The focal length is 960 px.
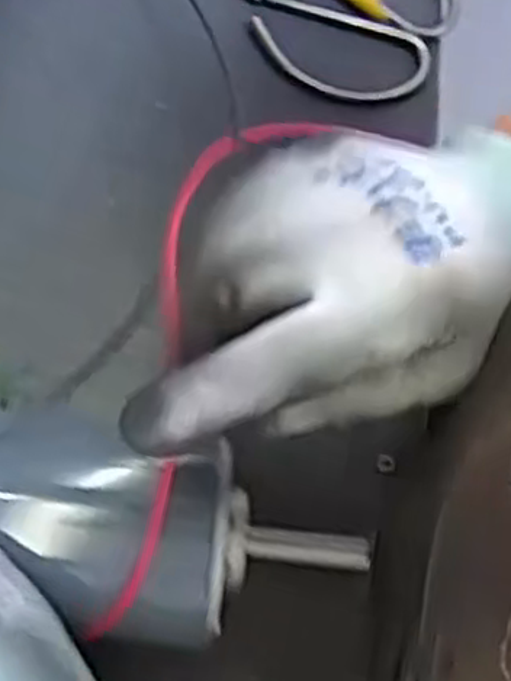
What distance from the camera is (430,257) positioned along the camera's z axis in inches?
10.67

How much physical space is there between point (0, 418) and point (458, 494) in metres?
0.168

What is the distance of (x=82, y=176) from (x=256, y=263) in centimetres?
19.3

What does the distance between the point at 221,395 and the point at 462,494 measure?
0.066 metres

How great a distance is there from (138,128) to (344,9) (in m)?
0.125

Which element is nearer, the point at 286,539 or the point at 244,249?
the point at 244,249

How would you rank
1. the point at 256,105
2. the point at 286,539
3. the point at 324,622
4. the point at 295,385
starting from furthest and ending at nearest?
the point at 256,105 > the point at 324,622 > the point at 286,539 > the point at 295,385

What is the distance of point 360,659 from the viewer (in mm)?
408

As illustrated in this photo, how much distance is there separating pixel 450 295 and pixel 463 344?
0.84 inches

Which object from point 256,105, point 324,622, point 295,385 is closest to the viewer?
point 295,385

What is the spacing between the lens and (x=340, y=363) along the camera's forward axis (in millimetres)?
267

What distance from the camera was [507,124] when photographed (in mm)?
337

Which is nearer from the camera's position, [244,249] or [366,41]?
[244,249]

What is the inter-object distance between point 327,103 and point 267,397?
9.65 inches

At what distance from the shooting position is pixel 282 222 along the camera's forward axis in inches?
10.93

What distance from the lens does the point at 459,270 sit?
0.274m

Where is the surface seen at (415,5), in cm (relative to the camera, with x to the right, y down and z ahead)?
(8.3, -17.3, 48.7)

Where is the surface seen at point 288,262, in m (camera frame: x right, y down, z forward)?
(0.009, -0.022, 0.273)

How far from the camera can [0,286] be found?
41.9cm

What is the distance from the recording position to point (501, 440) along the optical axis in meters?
0.242

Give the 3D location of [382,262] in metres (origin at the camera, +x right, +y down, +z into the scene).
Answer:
(0.035, -0.022, 0.269)

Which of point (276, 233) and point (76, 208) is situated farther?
point (76, 208)

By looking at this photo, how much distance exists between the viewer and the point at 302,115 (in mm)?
463
